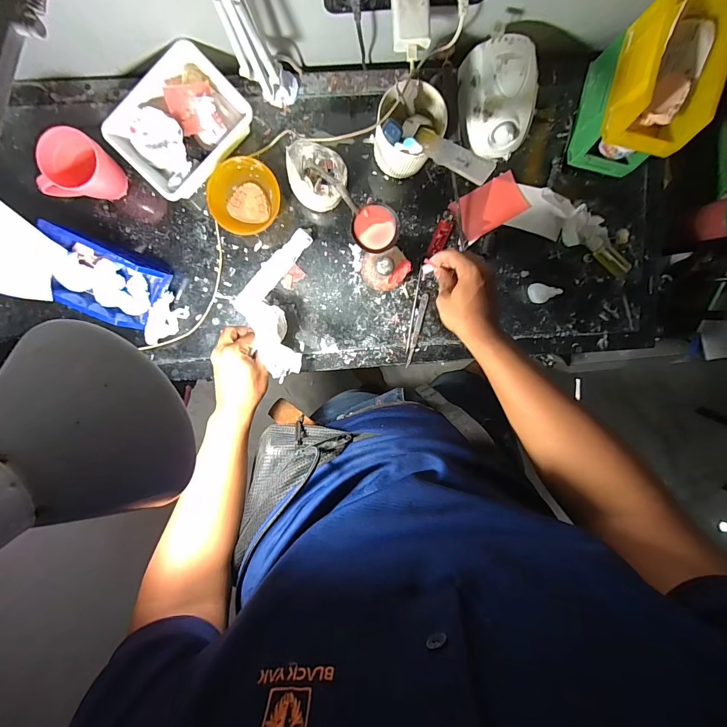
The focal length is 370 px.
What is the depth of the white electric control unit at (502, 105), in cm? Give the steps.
Edge pixels: (497, 35), (497, 160)
Real size ≈ 19.8 cm
Size in pixels = 160 − 35 = 125 px
Depth = focal length × real size / size in pixels = 370 × 19.8 / 125 = 58.6 cm
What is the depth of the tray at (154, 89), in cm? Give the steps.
Edge pixels: (224, 76), (137, 172)
Real size ≈ 20.3 cm
Size in pixels = √((224 − 137)² + (172 − 76)²) = 130 px
Depth = focal length × real size / size in pixels = 370 × 20.3 / 130 = 57.8 cm
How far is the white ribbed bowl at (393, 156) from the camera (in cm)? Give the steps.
Edge pixels: (410, 80), (410, 177)
Real size ≈ 14.7 cm
Size in pixels = 177 − 80 = 97 px
Depth = focal length × real size / size in pixels = 370 × 14.7 / 97 = 56.1 cm
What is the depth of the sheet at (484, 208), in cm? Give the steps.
Edge pixels: (461, 226), (521, 191)
Real size ≈ 12.0 cm
Size in pixels = √((521 − 461)² + (226 − 191)²) = 69 px
Depth = focal length × real size / size in pixels = 370 × 12.0 / 69 = 64.3 cm
